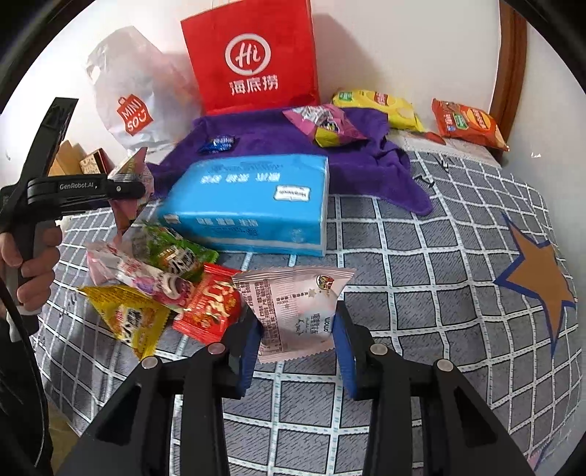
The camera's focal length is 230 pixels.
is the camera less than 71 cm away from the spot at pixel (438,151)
yes
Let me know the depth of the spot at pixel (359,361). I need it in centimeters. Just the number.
6.9
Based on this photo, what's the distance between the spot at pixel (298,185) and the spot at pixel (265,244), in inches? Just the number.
2.3
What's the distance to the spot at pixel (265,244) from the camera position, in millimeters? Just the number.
197
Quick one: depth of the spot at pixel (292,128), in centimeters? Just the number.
35.9
